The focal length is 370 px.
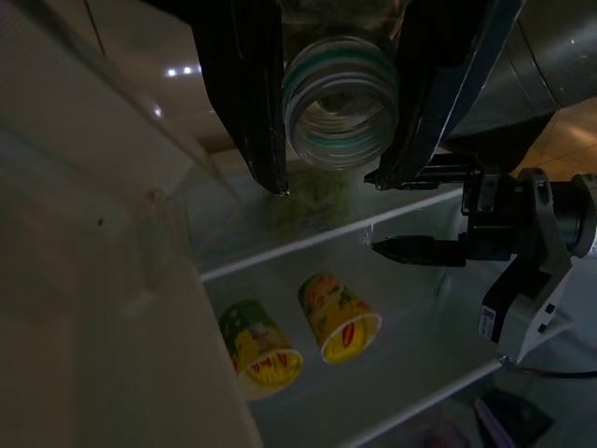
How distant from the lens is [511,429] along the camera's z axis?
46.9 cm

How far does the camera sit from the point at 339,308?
50.5 cm

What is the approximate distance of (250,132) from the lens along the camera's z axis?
0.080 m

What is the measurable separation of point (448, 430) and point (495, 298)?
0.343 meters

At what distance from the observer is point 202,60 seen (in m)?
0.067

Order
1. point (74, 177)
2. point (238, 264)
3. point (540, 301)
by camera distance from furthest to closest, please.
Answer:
point (238, 264) > point (74, 177) > point (540, 301)

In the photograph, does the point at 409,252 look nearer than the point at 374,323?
Yes

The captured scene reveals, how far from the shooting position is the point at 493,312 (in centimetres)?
20.6

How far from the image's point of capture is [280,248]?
1.640ft

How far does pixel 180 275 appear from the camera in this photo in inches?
11.35

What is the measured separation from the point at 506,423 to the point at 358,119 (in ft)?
1.742

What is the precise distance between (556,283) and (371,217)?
0.356m

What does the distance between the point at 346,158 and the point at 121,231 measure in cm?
28.2

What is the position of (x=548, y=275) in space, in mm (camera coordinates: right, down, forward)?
(136, 24, 202)

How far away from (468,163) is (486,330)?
110 millimetres

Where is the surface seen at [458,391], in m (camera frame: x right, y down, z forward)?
(0.211, 0.213, 0.492)

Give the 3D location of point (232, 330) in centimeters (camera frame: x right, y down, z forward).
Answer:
(-8.7, 12.9, 48.1)

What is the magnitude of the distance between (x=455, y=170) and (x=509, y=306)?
98 mm

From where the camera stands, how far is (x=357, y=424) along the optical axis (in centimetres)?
43.0

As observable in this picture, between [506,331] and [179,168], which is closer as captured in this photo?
[506,331]

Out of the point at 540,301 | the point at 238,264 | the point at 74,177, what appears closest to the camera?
the point at 540,301

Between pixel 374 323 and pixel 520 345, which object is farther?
pixel 374 323

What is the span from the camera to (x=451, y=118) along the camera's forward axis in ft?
0.247
